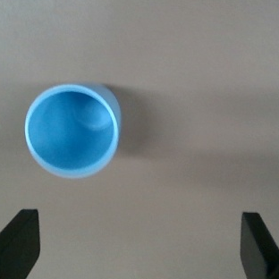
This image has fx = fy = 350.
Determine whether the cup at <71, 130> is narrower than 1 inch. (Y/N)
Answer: N
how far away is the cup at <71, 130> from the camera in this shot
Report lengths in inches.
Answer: 14.7 inches
